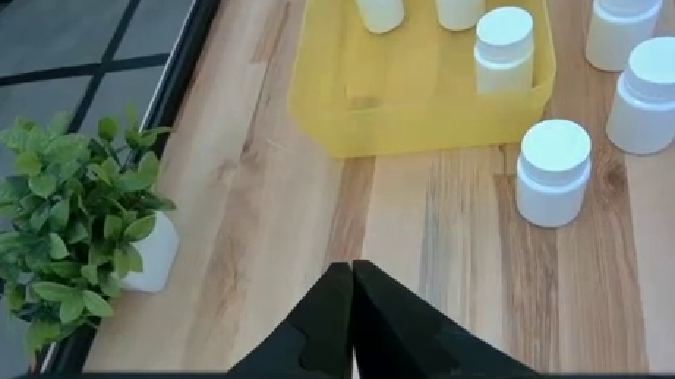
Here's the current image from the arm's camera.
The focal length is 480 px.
For it to be horizontally centred in the picture, the pill bottle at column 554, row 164 would have to travel to the left.
The horizontal direction the pill bottle must move in the image to reach the cap at column 665, row 59 is right.
For the cap at column 665, row 59 versus the pill bottle in the camera frame, the vertical direction is up.
